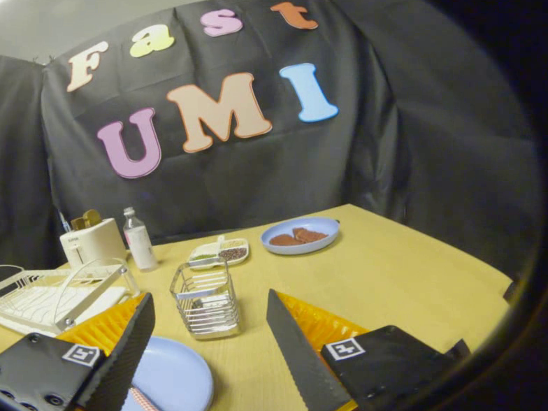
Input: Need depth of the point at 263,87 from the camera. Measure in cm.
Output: 80.7 centimetres
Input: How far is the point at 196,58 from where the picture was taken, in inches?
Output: 29.6 inches
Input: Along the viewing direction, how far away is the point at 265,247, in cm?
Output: 53.3 centimetres
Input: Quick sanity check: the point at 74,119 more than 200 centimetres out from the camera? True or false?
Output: false
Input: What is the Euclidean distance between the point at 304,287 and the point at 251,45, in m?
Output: 1.035 metres
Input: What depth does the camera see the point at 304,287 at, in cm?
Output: 36.5 centimetres
